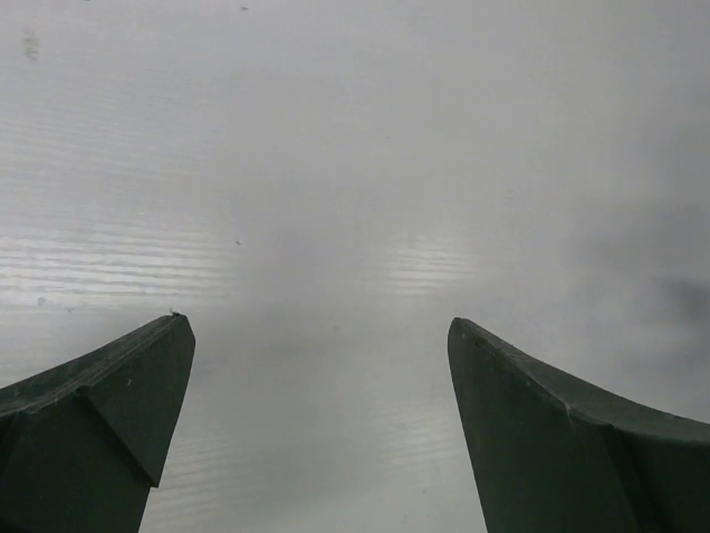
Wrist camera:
- Which is at a greater distance from the camera, the spot at (82, 59) or the spot at (625, 412)?
= spot at (82, 59)
- Which is at a greater distance from the camera, the spot at (164, 401) or the spot at (682, 105)?
= spot at (682, 105)
- Which is at a greater distance from the camera, the spot at (310, 212) or the spot at (669, 298)?
= spot at (669, 298)
- In this picture, how far from the camera is the spot at (447, 236) (inches)?
= 11.9
